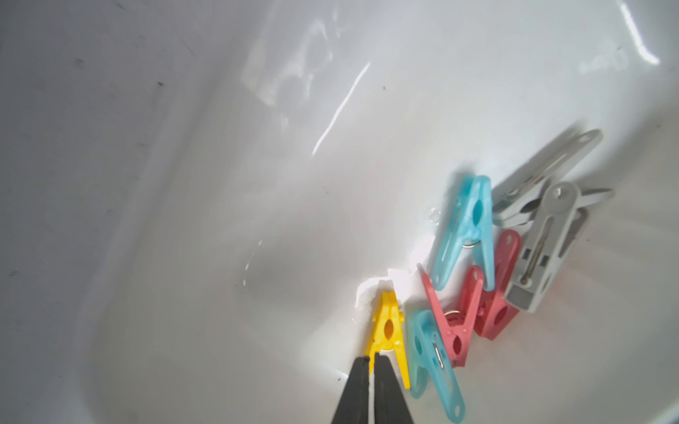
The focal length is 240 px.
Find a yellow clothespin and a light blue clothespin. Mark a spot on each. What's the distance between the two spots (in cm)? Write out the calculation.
Yellow clothespin: at (387, 318), depth ≈ 13.2 cm
Light blue clothespin: at (428, 358), depth ≈ 13.0 cm
Offset across the image ≈ 2.9 cm
Depth offset = 13.2 − 13.0 = 0.2 cm
Straight-line distance = √(offset across the image² + depth offset²) = √(2.9² + 0.2²) = 2.9 cm
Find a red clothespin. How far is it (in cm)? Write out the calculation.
Position in the image: (498, 312)
Edges: (491, 340), (516, 232)
Apparent span = √((516 − 491)² + (340 − 232)²) = 111 px
Physical span ≈ 6.0 cm
Depth = focal length × physical span ÷ apparent span = 240 × 6.0 ÷ 111 = 13.0 cm
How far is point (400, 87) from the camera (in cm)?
10.7
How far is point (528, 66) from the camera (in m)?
0.105
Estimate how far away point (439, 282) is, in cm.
13.0
